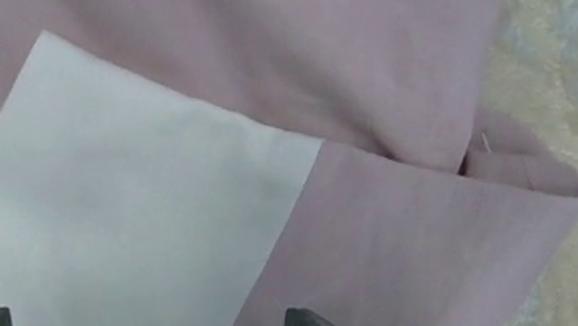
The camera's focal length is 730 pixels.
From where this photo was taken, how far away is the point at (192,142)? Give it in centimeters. Maybe 18.1 cm.
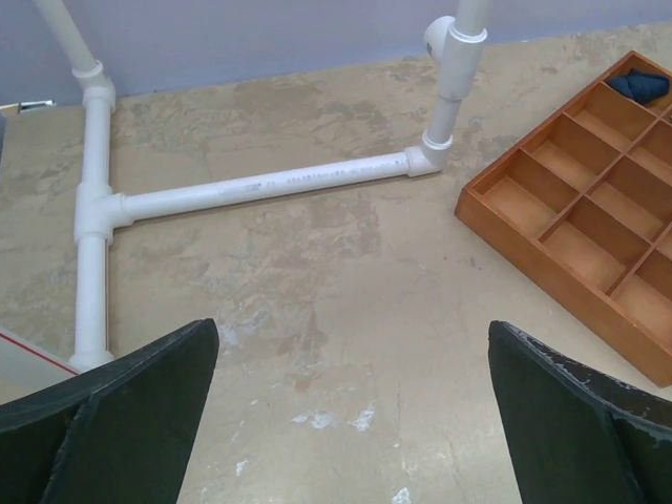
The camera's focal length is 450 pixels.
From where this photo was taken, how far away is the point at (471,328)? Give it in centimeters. Maybe 42.9 cm.
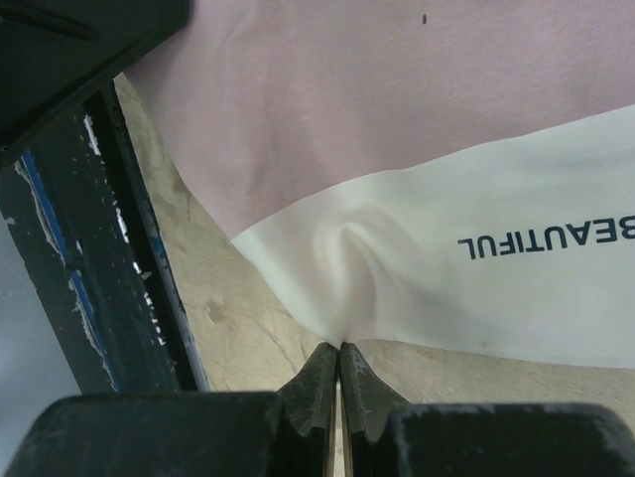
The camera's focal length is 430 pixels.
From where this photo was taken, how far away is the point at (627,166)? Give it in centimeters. Maybe 10.4 cm.
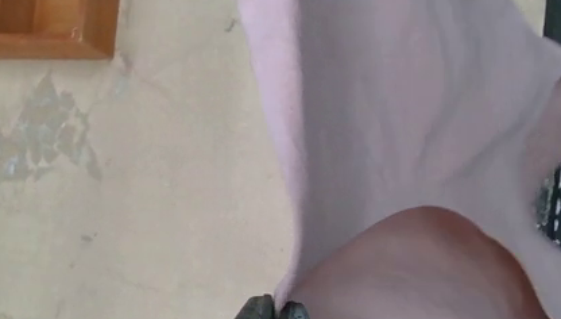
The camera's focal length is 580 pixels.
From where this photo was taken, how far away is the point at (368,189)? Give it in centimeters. Maybe 16.9 cm.
